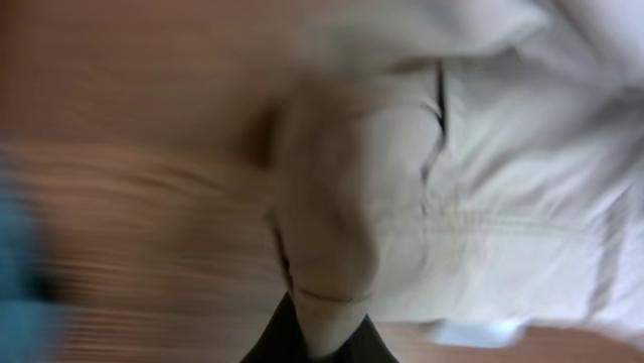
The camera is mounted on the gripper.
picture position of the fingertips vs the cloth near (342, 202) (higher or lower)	Lower.
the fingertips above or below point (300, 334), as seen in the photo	Above.
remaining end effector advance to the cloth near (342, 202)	0.059 metres.
